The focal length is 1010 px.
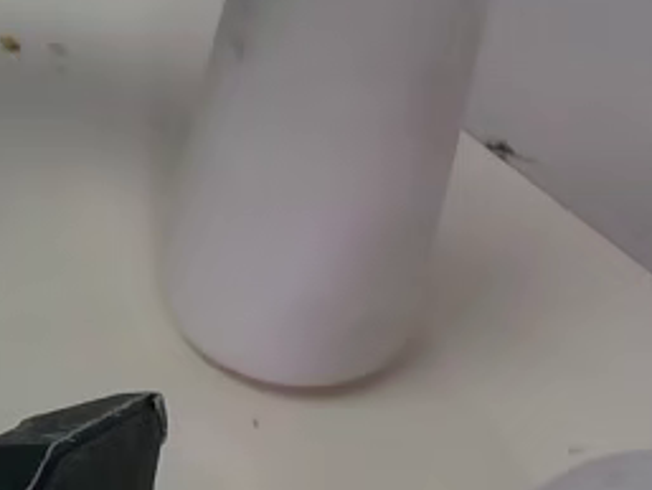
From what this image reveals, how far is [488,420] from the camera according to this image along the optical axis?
0.33m

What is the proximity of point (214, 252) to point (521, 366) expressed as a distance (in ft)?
0.44

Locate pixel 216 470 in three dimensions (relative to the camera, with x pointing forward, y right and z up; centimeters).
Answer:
(29.2, -3.2, -6.6)

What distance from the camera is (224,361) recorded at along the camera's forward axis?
303 millimetres

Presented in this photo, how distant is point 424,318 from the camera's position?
36.7 centimetres

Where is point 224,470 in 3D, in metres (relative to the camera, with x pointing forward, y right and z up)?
(0.293, -0.029, -0.066)

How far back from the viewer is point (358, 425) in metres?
0.32

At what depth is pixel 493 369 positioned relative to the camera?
1.163 feet

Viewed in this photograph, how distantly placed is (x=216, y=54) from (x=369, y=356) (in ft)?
0.35

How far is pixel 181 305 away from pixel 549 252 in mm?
183

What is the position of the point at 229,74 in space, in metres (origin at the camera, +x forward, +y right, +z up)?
(0.264, -0.024, 0.043)

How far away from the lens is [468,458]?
319mm

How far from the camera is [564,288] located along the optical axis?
1.327 feet

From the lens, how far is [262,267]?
28.1 centimetres

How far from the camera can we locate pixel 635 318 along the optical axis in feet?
1.31
